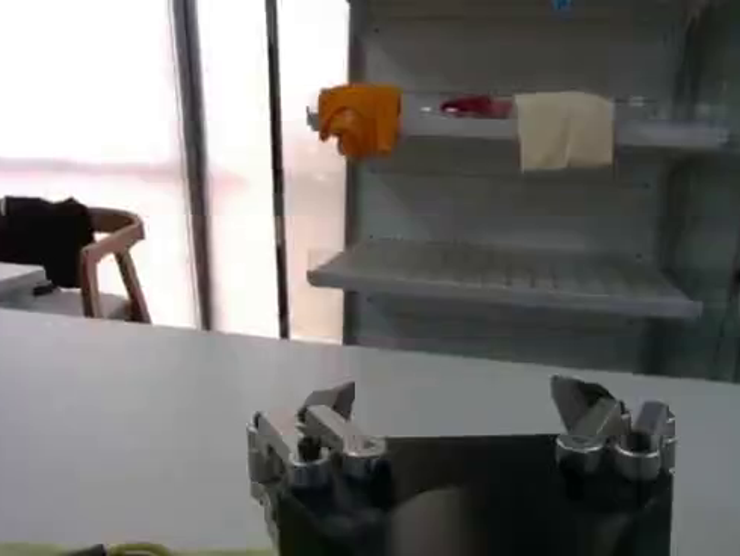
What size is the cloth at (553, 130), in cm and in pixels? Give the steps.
True span ≈ 19.4 cm
Opposite edges: (518, 132), (613, 127)
Span in pixels = √((613 - 518)² + (132 - 127)²) = 95 px
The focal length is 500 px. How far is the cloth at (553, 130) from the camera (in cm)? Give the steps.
Distance from the camera = focal length × true span / span in pixels = 500 × 19.4 / 95 = 102.1 cm
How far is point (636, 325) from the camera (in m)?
1.468
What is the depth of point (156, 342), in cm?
62.3
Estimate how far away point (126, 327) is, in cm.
66.9
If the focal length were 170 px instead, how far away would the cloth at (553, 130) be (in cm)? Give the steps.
Distance from the camera = focal length × true span / span in pixels = 170 × 19.4 / 95 = 34.7 cm
